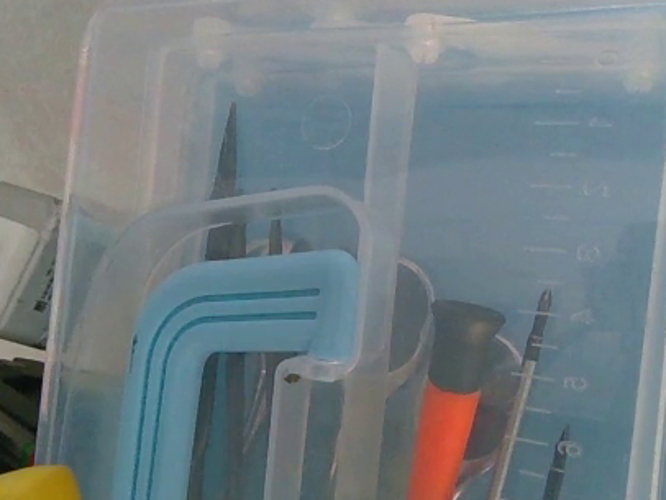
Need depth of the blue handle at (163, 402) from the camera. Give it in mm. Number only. 134
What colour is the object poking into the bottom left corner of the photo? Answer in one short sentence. The object in the bottom left corner is yellow.
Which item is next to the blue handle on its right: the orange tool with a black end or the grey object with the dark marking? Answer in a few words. The orange tool with a black end
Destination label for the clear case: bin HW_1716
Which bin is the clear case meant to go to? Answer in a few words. Bin HW_1716
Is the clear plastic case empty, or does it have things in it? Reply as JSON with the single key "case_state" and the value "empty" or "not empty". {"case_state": "not empty"}
